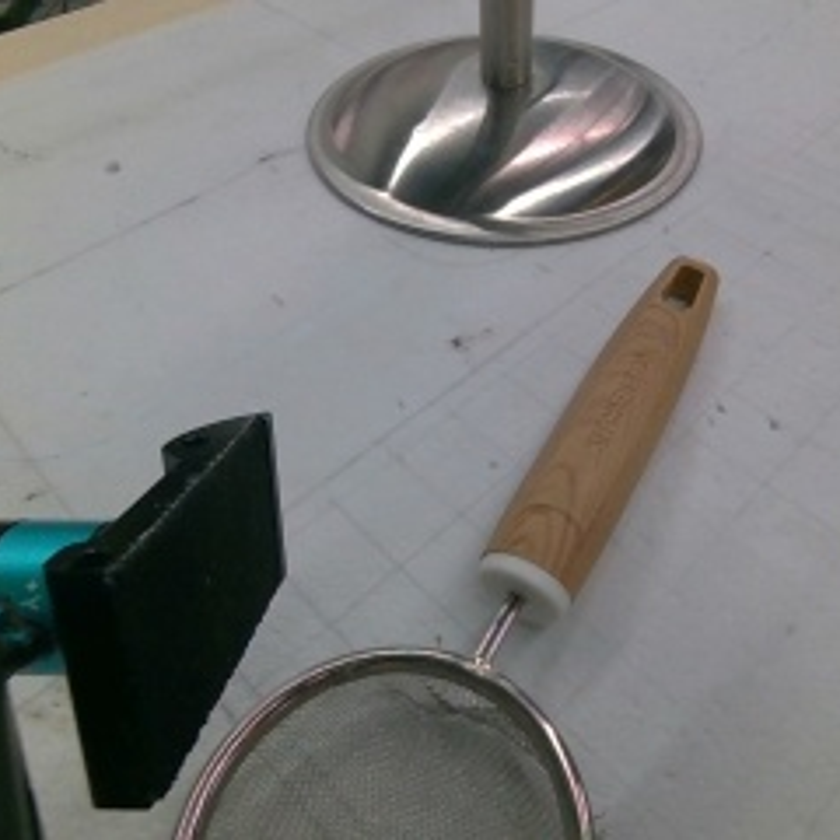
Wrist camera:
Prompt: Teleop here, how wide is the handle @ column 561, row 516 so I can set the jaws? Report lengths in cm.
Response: about 2.2 centimeters

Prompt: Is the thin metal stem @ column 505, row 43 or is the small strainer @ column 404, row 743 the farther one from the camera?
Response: the thin metal stem

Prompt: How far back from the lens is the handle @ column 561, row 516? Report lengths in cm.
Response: about 15.9 centimeters

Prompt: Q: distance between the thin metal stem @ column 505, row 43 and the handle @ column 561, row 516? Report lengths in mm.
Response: about 184 millimeters

